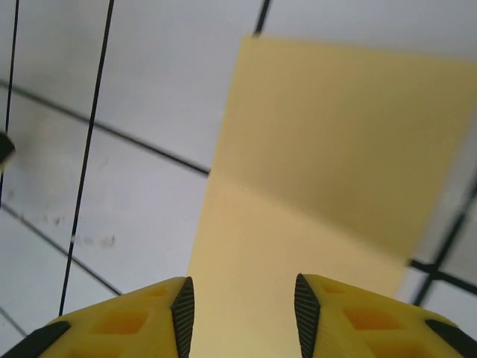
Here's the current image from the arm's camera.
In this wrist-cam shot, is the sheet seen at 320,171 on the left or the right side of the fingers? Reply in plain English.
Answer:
The sheet seen at 320,171 lies to the gripper's right.
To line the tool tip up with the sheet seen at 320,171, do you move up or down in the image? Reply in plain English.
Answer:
For the jaws to point directly at the sheet seen at 320,171, the camera frame direction is up.
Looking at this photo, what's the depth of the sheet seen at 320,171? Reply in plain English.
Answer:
The distance from the camera to the sheet seen at 320,171 comes out to 12.5 centimetres.
